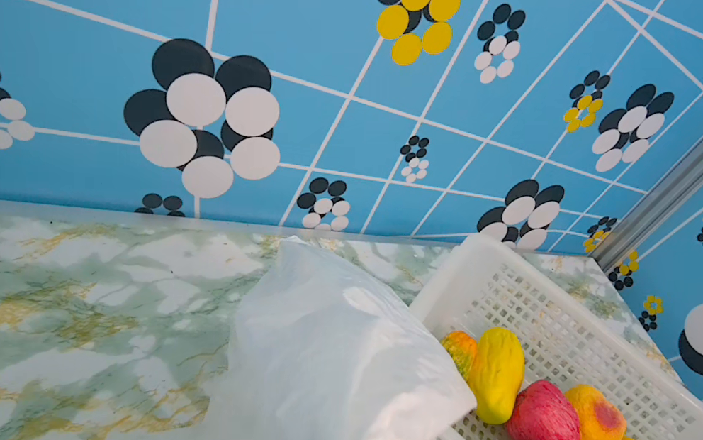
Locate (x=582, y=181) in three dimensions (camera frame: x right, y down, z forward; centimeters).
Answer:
(35.6, -5.5, 73.5)

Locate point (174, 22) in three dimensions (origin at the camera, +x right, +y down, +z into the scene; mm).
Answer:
(-154, -161, 414)

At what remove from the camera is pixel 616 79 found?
61.2cm

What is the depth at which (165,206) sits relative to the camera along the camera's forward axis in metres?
0.54

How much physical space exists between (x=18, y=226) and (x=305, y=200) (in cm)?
30.0

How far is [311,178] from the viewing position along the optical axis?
0.58 meters

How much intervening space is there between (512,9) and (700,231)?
51.8 centimetres

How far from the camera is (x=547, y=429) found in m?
0.46

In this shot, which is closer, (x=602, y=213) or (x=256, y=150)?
(x=256, y=150)

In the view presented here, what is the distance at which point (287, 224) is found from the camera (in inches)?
24.30

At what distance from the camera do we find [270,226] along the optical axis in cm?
60.6

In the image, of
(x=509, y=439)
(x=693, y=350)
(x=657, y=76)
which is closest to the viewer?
(x=509, y=439)

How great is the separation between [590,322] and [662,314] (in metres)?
0.38

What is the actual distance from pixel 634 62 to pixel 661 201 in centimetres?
29.6

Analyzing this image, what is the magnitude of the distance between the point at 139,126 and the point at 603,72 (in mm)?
547

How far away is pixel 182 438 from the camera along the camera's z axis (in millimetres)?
363

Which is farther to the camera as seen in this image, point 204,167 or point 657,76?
point 657,76

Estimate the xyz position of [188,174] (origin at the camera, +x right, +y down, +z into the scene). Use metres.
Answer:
(-0.177, -0.048, 0.522)

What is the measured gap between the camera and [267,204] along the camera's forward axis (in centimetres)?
58.4

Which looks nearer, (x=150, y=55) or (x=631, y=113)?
(x=150, y=55)

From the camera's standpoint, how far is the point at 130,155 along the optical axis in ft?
1.60

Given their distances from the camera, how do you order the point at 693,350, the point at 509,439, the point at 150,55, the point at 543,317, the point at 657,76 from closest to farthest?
1. the point at 150,55
2. the point at 509,439
3. the point at 543,317
4. the point at 657,76
5. the point at 693,350

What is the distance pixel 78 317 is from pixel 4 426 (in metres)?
0.09
